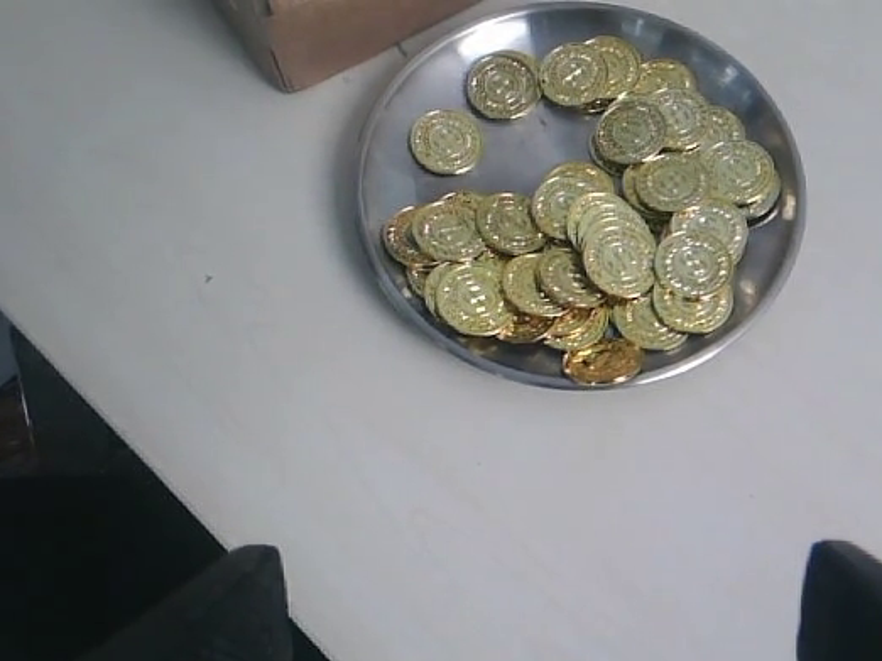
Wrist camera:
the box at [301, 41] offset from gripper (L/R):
Left: 11 cm
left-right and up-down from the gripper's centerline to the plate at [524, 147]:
Left: 0 cm, then up: 3 cm
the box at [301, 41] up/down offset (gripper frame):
Up: 8 cm
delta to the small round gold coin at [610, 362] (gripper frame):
Right: 3 cm, then down: 5 cm, then forward: 23 cm
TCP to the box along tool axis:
32 cm
